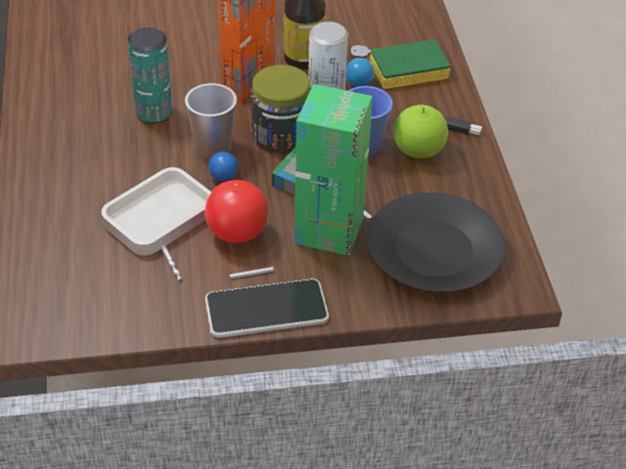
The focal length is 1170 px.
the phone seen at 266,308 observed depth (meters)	1.42
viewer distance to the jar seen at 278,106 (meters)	1.57
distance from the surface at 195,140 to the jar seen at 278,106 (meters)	0.13
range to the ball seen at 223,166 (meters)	1.56
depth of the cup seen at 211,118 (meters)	1.56
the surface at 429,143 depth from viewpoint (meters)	1.59
